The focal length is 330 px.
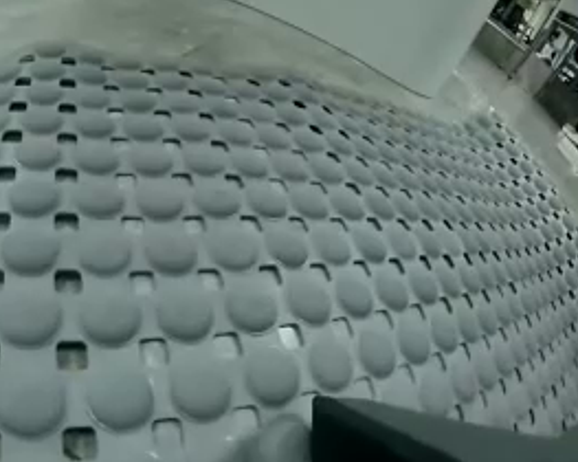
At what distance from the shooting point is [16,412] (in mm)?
65

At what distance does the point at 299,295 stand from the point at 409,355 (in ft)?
0.215

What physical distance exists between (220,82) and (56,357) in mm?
222

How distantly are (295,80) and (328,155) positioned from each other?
0.319ft

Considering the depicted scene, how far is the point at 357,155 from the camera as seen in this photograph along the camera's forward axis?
0.863 feet

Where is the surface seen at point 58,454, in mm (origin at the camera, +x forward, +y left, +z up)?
(66, 58, -65)

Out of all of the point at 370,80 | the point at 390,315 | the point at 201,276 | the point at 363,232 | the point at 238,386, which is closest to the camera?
the point at 238,386

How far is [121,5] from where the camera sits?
0.946ft

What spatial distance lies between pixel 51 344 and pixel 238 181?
126mm

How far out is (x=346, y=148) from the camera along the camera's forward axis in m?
0.261

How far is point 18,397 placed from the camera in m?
0.067

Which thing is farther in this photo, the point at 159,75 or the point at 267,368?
the point at 159,75

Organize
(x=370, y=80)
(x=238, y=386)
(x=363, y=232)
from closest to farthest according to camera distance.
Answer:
(x=238, y=386) → (x=363, y=232) → (x=370, y=80)

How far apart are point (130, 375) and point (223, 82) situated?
0.218 m

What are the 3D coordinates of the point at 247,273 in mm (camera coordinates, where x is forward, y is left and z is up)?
(144, 17, -18)

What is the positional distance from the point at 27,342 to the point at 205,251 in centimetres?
8.0

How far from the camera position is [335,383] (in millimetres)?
136

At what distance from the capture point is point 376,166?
268 mm

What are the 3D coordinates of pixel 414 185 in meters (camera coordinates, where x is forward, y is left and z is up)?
(0.280, -0.098, 0.034)

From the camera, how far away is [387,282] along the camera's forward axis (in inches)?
7.52

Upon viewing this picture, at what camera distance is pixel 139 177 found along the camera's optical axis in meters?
0.145

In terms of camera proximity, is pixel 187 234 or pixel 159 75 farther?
pixel 159 75

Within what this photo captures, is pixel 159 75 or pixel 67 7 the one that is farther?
pixel 67 7
